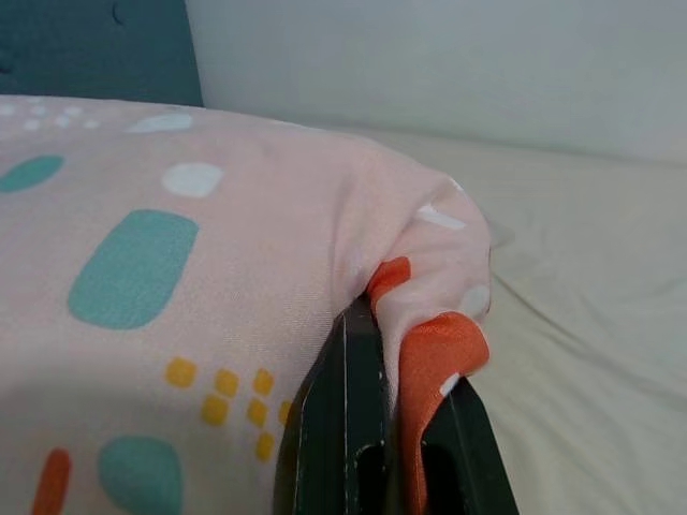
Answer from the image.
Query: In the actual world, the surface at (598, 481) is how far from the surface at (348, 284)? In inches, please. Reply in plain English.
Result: The distance separating the surface at (598, 481) and the surface at (348, 284) is roughly 12 inches.
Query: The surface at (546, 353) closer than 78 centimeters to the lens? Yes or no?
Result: Yes.
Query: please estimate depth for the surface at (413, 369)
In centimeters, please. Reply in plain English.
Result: The distance from the camera to the surface at (413, 369) is 7 centimeters.
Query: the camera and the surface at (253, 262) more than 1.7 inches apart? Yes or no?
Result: Yes.
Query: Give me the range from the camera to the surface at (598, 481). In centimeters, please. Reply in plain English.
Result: The distance between the lens and the surface at (598, 481) is 29 centimeters.
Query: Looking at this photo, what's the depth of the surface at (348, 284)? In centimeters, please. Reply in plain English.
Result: The distance between the lens and the surface at (348, 284) is 10 centimeters.
